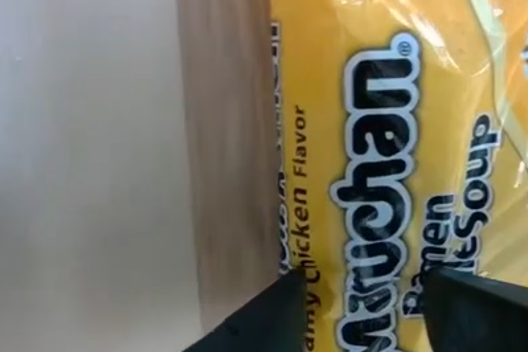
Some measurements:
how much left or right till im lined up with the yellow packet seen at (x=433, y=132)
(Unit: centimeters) 1.4 centimeters right.
